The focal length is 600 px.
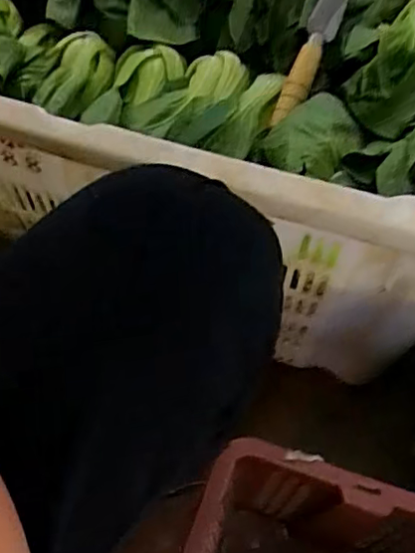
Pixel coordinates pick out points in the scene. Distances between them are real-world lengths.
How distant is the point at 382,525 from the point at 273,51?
0.453m

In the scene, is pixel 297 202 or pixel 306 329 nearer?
pixel 297 202

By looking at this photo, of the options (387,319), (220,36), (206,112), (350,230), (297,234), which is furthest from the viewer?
(220,36)

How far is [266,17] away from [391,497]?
0.474 meters

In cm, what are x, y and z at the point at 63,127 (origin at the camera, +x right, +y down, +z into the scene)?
(-9.5, -9.6, 40.3)

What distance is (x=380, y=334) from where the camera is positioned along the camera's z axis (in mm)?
544

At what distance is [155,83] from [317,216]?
0.981 ft

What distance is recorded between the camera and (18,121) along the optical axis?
41.0 cm

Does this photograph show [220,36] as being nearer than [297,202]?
No

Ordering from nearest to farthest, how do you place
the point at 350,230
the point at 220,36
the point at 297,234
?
the point at 350,230
the point at 297,234
the point at 220,36

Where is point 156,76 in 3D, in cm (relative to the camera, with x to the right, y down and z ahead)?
(-5.0, -19.1, 61.2)

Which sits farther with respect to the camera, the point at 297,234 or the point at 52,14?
the point at 52,14

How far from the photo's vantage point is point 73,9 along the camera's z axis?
652mm

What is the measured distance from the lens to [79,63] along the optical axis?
1.911 ft

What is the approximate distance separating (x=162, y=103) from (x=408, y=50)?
21.6 cm

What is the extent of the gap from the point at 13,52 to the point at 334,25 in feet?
0.990

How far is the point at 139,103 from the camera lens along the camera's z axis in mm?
594

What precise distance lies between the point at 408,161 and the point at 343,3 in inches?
8.28

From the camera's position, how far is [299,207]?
15.17 inches

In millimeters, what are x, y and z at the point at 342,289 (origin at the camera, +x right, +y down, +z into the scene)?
(107, 12, 489)

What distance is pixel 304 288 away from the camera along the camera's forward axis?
51.0 centimetres

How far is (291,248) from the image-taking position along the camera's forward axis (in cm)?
45.6

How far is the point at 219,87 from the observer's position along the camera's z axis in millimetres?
604
